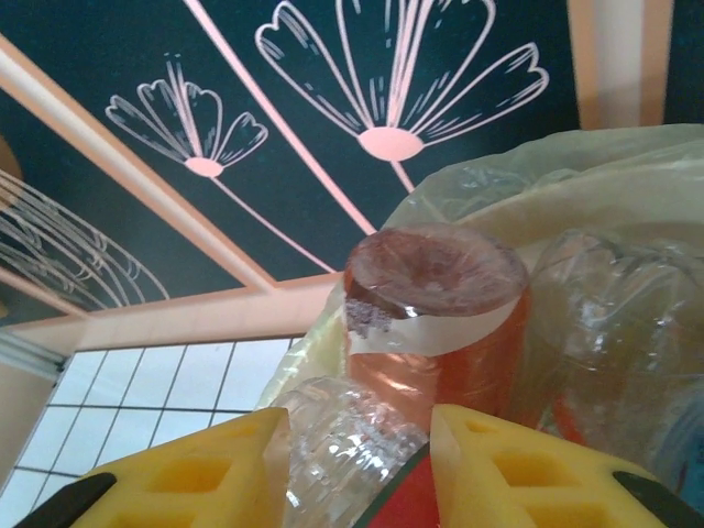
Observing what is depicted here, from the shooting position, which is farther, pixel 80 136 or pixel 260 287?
pixel 260 287

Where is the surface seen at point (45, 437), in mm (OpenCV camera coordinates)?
(-503, 277, 706)

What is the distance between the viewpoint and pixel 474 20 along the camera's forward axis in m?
0.22

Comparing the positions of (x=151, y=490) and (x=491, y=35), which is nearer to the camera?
(x=151, y=490)

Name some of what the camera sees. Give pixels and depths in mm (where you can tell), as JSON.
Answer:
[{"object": "upturned orange-tinted bottle", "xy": [441, 330], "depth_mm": 121}, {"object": "red label", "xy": [414, 498]}]

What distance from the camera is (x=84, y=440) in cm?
65.9

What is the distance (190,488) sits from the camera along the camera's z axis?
2.77 inches

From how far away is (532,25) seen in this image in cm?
21.9

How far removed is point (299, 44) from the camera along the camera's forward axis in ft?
0.81

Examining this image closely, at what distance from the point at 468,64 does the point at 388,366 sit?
190mm

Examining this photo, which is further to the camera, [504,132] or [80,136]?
[80,136]

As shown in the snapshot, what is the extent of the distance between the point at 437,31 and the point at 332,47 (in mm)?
58

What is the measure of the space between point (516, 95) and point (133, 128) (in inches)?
10.41

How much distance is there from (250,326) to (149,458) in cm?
53.4

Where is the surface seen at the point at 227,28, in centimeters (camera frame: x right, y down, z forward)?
(-7.0, -13.6, 24.3)

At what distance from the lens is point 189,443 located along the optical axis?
73mm

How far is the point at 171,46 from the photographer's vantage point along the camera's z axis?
0.26 metres

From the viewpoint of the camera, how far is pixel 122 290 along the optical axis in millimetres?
555
